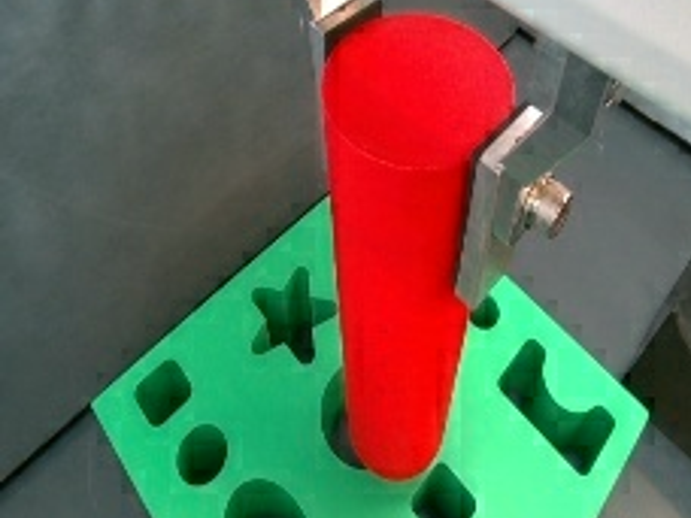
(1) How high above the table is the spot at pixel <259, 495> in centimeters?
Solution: Relative to the table, the height of the spot at pixel <259, 495> is 3.2 centimeters.
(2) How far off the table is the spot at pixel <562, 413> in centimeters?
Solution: Relative to the table, the height of the spot at pixel <562, 413> is 4.5 centimeters.
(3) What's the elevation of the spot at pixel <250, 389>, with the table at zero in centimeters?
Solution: The spot at pixel <250, 389> is 5.0 centimeters above the table.
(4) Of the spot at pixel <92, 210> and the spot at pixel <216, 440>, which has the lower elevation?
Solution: The one that's lower is the spot at pixel <216, 440>.
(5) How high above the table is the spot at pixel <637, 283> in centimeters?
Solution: The spot at pixel <637, 283> is 0.0 centimeters above the table.
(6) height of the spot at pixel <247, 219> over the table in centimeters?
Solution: Measured up from the table, the spot at pixel <247, 219> is at 1.8 centimeters.
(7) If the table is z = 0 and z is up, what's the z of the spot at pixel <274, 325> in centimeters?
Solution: Relative to the table, the height of the spot at pixel <274, 325> is 2.1 centimeters.
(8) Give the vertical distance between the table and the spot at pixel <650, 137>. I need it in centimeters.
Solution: The spot at pixel <650, 137> is 0.0 centimeters above the table.
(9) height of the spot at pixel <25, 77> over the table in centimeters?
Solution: The spot at pixel <25, 77> is 12.0 centimeters above the table.
